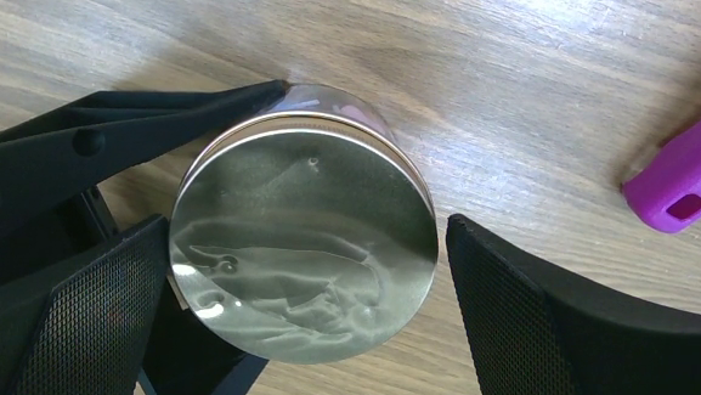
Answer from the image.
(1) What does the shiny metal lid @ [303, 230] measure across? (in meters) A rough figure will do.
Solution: 0.08 meters.
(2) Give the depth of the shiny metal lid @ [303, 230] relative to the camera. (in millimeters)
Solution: 140 millimeters.
